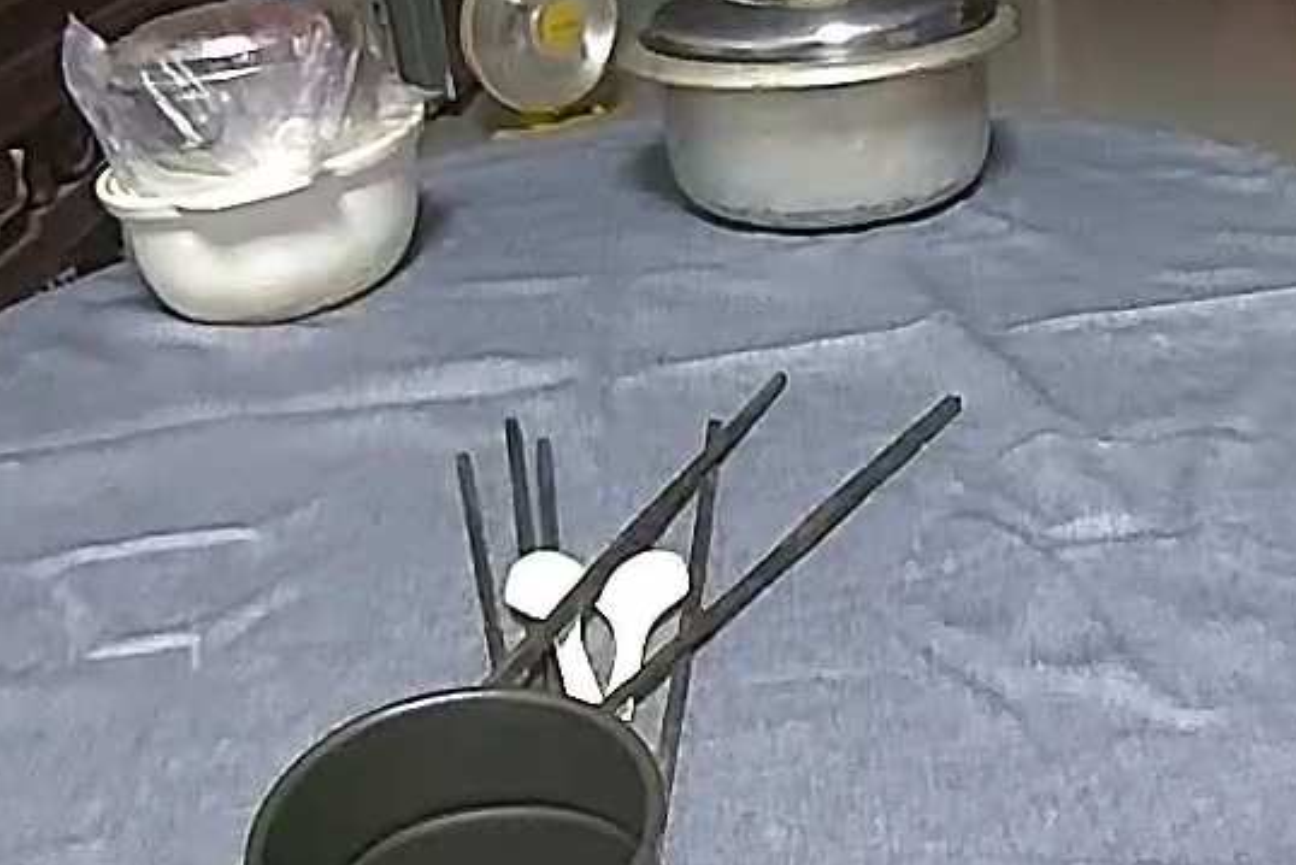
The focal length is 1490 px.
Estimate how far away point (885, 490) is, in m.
0.554
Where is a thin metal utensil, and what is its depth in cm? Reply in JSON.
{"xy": [947, 410], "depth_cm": 59.6}
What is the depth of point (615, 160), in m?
0.914
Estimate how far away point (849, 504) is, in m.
0.544
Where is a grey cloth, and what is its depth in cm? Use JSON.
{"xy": [1268, 661], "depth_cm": 44.6}
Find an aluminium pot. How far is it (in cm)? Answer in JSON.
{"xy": [827, 85], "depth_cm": 72.0}
